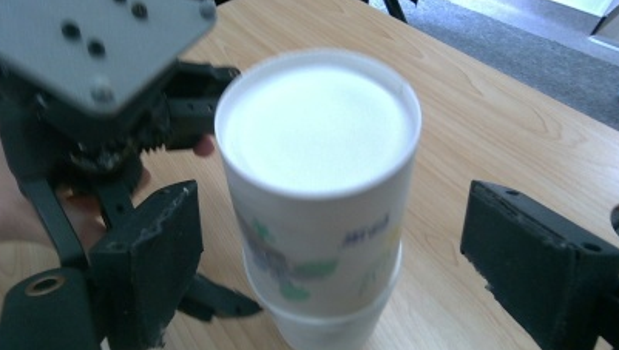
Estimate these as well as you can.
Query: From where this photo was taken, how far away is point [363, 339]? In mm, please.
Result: 200 mm.
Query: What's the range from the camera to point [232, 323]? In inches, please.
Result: 9.3 in.
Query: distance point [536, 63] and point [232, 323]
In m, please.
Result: 1.490 m.
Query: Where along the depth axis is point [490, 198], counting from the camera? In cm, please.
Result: 8.5 cm.
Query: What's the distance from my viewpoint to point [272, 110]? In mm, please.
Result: 112 mm.
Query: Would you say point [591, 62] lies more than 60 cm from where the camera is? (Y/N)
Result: Y.
